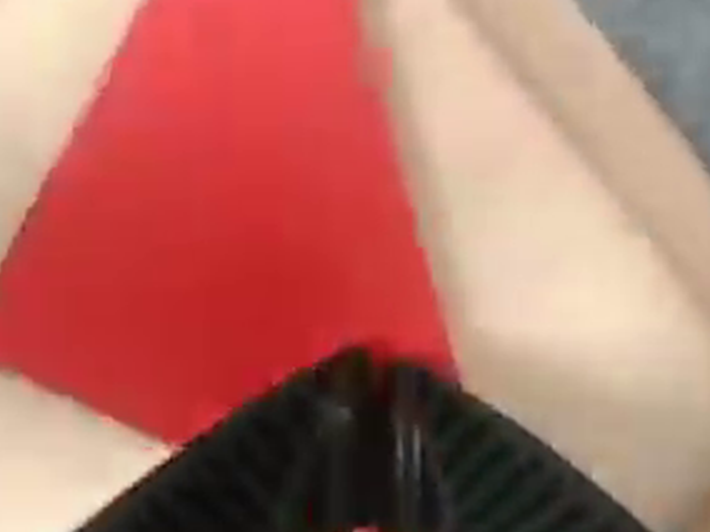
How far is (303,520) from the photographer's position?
108 millimetres

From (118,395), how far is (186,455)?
2.3cm

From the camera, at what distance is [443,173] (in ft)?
0.426

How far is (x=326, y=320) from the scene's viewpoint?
129 mm

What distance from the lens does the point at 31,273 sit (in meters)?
0.126

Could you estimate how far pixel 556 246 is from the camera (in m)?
0.131

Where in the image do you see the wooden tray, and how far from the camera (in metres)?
[563,96], 0.122 metres

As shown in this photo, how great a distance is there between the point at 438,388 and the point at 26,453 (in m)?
0.049

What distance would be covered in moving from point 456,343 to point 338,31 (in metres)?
0.039

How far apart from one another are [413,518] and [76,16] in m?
0.065

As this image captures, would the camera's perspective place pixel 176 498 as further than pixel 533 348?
No

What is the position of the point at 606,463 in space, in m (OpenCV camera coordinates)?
(0.030, 0.024, 0.137)

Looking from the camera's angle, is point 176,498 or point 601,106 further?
point 601,106

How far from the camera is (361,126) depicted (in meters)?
0.125

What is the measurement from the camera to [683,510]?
0.455ft

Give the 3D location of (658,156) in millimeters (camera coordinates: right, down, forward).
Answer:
(34, -12, 125)

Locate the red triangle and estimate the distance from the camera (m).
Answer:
(236,161), 0.125 m

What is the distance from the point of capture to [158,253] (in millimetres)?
127
